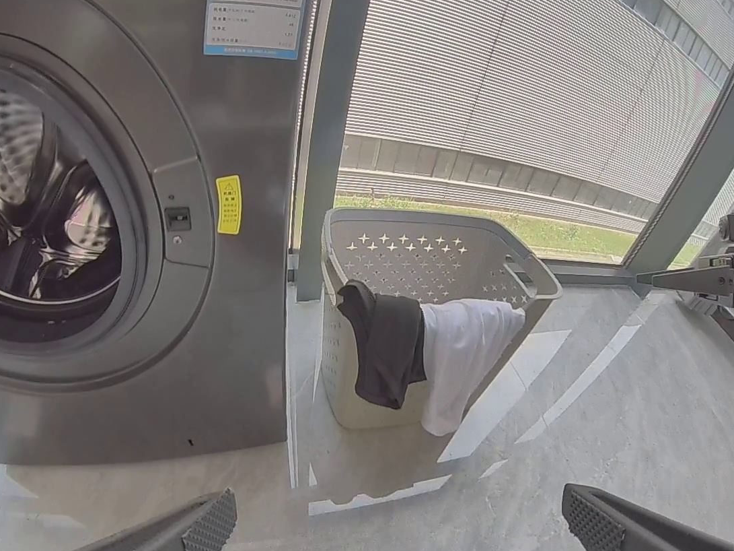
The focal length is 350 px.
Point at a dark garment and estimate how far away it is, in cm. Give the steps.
Location: (388, 325)
Endpoints: (357, 348), (423, 334)
Size in the image = √((423 − 357)² + (348 − 334)²) = 67 px
Actual size ≈ 8.7 cm
Distance = focal length × actual size ÷ size in the image = 350 × 8.7 ÷ 67 = 45.4 cm
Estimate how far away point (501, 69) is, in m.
0.72
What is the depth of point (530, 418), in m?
0.79
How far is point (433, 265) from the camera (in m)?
0.73
